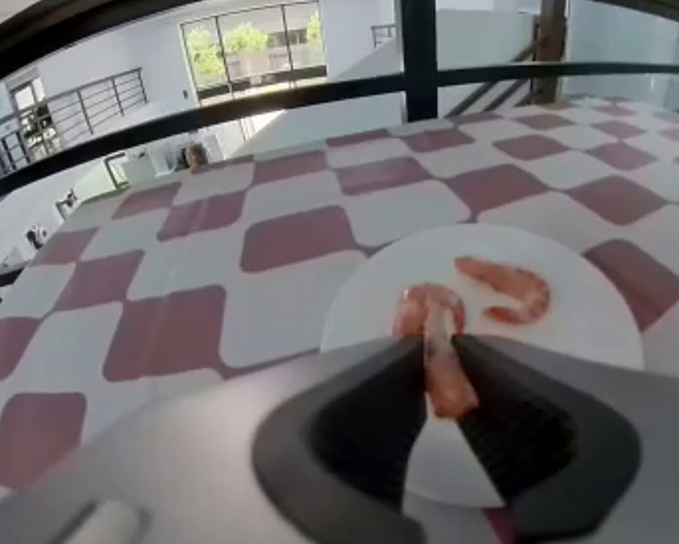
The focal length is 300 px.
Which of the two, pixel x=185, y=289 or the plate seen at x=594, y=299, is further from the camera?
Pixel x=185, y=289.

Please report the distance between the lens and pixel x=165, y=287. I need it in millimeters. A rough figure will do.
218 mm.

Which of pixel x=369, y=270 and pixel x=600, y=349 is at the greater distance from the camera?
Pixel x=369, y=270.

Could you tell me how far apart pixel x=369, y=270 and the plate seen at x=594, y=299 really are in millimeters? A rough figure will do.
125 mm.

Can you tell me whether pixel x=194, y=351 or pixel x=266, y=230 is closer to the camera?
Pixel x=194, y=351.

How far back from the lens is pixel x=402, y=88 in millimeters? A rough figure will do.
400 mm.

